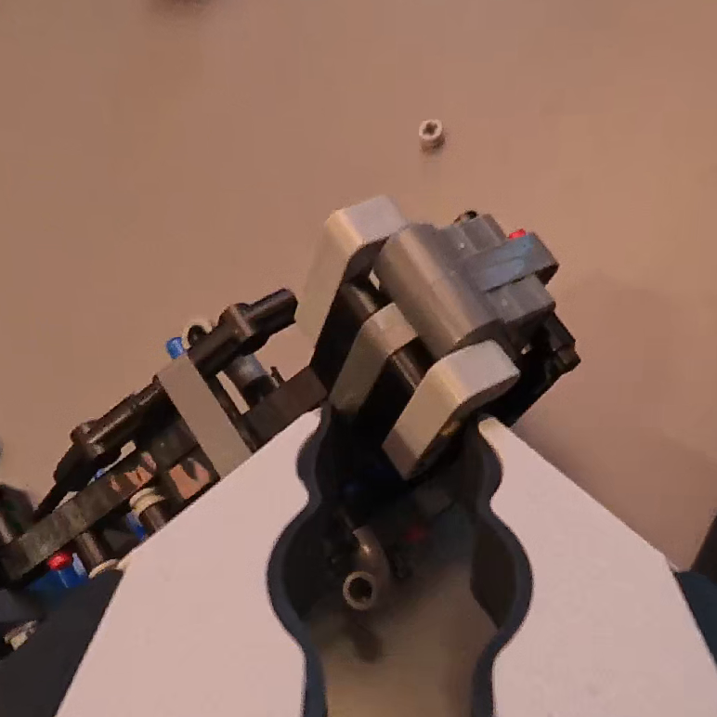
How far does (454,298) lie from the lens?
129mm

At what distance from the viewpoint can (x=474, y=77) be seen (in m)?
0.254

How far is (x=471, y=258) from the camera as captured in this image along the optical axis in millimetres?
141

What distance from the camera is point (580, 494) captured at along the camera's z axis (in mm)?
104

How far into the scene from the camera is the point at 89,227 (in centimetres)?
27.3

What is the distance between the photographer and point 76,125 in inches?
11.65

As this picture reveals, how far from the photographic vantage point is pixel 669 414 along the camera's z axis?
0.616 feet

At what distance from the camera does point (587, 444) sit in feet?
0.625

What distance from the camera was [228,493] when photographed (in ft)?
0.353
